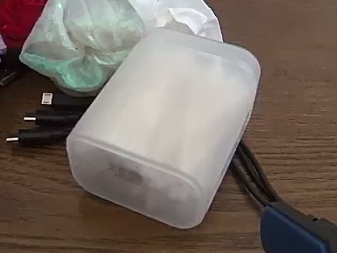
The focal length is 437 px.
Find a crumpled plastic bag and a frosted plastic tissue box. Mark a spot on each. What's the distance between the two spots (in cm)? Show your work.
Crumpled plastic bag: at (85, 36), depth ≈ 21.4 cm
Frosted plastic tissue box: at (166, 125), depth ≈ 17.5 cm
Offset in the image plane ≈ 5.5 cm
Depth offset = 21.4 − 17.5 = 3.9 cm
Straight-line distance = √(offset in the image plane² + depth offset²) = √(5.5² + 3.9²) = 6.7 cm
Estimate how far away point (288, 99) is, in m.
0.246
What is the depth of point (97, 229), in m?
0.185
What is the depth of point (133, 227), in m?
0.185
